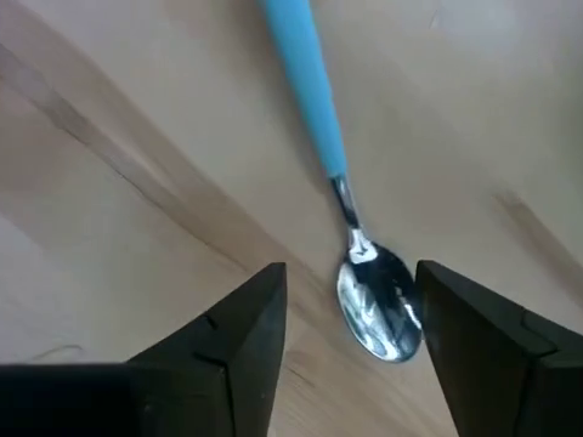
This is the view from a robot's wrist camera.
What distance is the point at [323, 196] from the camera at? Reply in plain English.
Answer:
15.0 cm.
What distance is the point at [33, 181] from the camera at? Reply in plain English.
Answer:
14.5 cm.
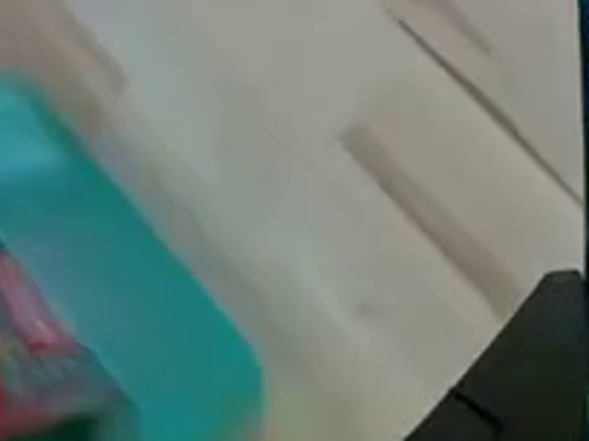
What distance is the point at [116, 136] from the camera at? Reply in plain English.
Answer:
37.9 cm.
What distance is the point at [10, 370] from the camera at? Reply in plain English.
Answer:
31.0 cm.
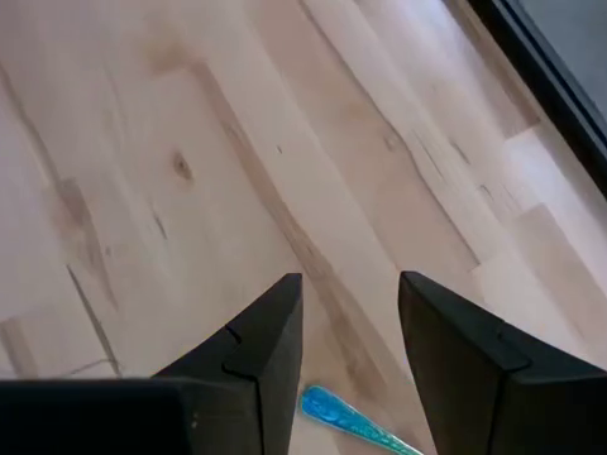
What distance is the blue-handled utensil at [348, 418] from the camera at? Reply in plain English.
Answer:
25.4 cm.
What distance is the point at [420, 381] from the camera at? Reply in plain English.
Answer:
9.0 cm.
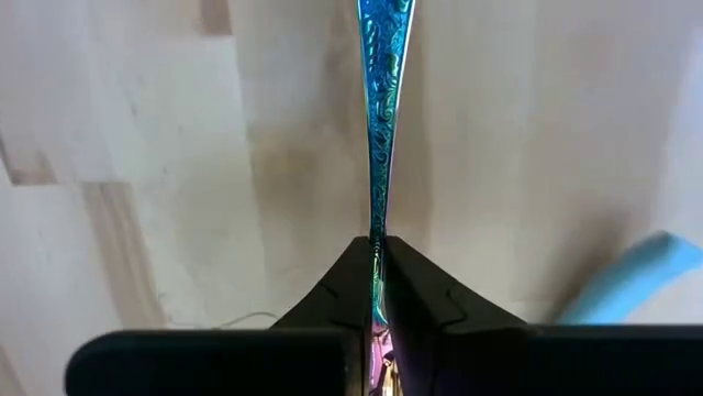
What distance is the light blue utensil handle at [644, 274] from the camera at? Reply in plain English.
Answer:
12.7 cm.
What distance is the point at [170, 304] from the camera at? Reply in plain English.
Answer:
14.8 cm.
